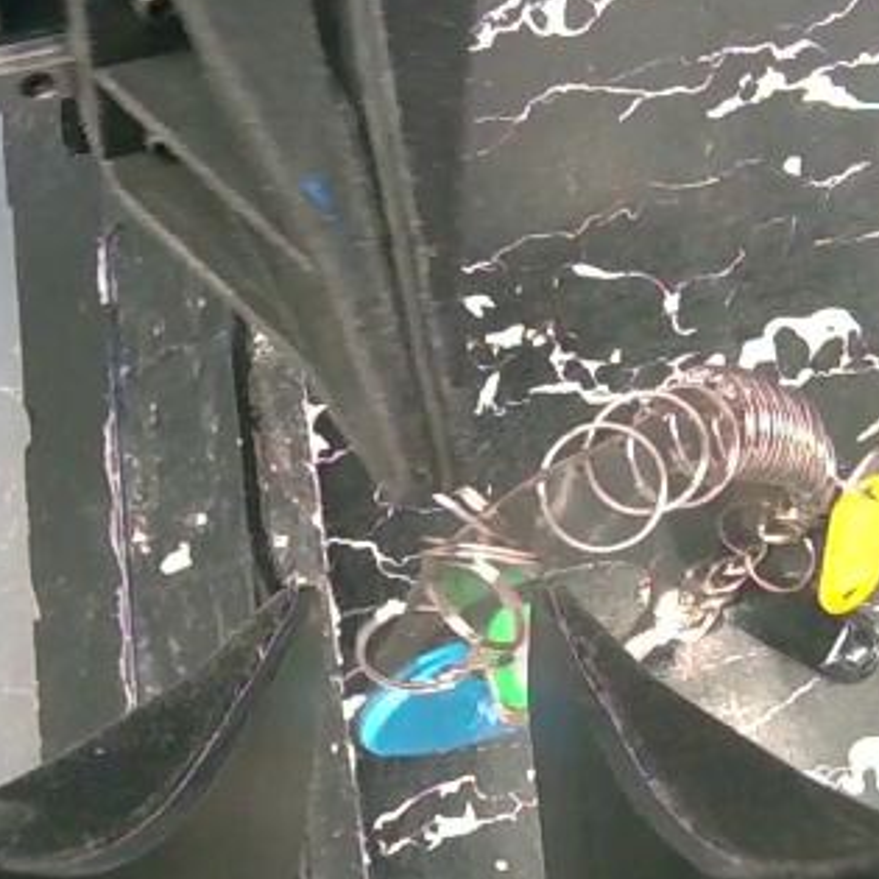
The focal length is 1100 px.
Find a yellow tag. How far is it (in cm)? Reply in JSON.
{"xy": [858, 542], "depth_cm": 31.2}
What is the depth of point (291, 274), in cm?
16.5
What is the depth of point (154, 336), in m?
0.48
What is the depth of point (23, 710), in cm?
47.9
